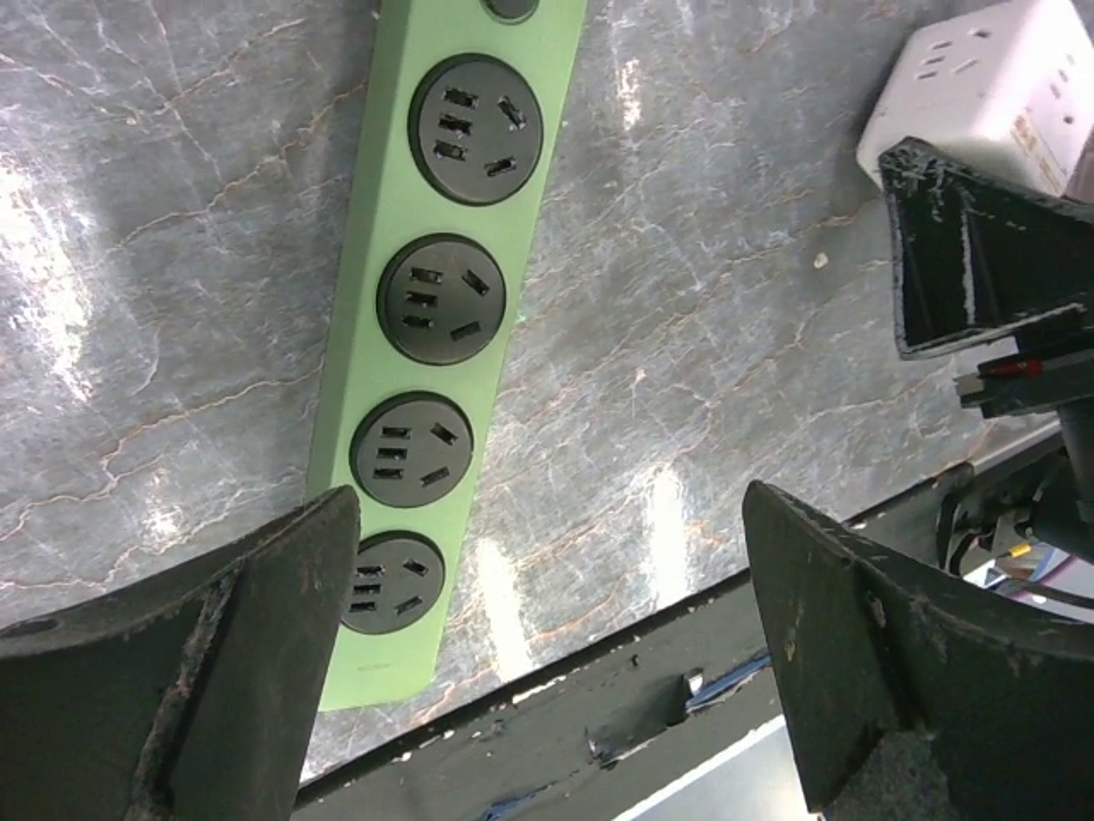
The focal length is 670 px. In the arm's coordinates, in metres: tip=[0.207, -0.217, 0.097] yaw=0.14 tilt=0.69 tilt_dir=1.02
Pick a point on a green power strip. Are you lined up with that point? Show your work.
Green power strip: pixel (397, 209)
Where the gripper would land if lowered straight down: (459, 414)
Error right in the image ≈ -0.013 m
Error up in the image ≈ 0.059 m
Image right, in the arm's axes = (cos(yaw), sin(yaw)) = (cos(0.14), sin(0.14)) = (0.990, 0.140)
Image up, in the arm's axes = (-sin(yaw), cos(yaw)) = (-0.140, 0.990)
Move = error right · image right + error up · image up = -0.013 · (0.990, 0.140) + 0.059 · (-0.140, 0.990) = (-0.021, 0.057) m
Target = tip + move = (0.207, -0.217) + (-0.021, 0.057) = (0.186, -0.160) m
Length of the move = √((-0.021)² + 0.057²) = 0.061 m
Lined up (within 0.02 m)? 0.061 ≥ 0.02, so no
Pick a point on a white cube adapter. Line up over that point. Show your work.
White cube adapter: pixel (994, 84)
Where the gripper would land if lowered straight down: (459, 414)
Error right in the image ≈ 0.186 m
Error up in the image ≈ 0.093 m
Image right, in the arm's axes = (cos(yaw), sin(yaw)) = (cos(0.14), sin(0.14)) = (0.990, 0.140)
Image up, in the arm's axes = (-sin(yaw), cos(yaw)) = (-0.140, 0.990)
Move = error right · image right + error up · image up = 0.186 · (0.990, 0.140) + 0.093 · (-0.140, 0.990) = (0.171, 0.118) m
Target = tip + move = (0.207, -0.217) + (0.171, 0.118) = (0.378, -0.099) m
Length of the move = √(0.171² + 0.118²) = 0.208 m
Lined up before the move (within 0.02 m)? 0.208 ≥ 0.02, so no
